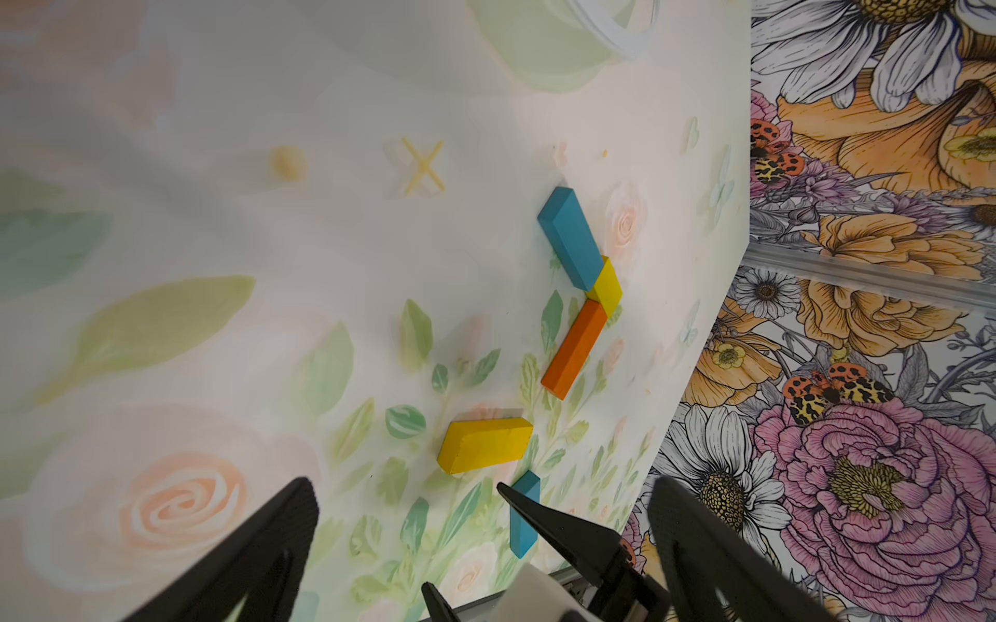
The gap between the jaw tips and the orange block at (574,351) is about 23 cm.
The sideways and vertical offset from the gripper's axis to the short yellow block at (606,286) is 11 cm right and 5 cm down.
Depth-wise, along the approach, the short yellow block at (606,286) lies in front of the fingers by 23 cm.
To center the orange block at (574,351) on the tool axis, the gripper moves 8 cm right and 9 cm down.
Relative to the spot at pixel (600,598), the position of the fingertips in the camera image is higher.
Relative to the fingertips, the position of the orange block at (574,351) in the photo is higher.
